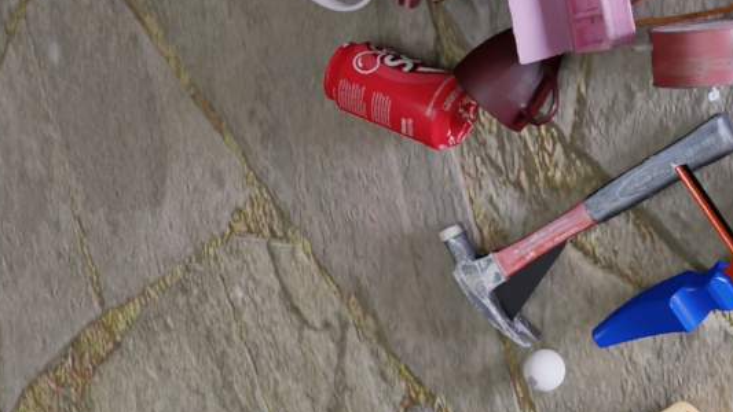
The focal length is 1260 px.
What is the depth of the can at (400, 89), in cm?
123.6
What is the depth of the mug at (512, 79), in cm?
116.6
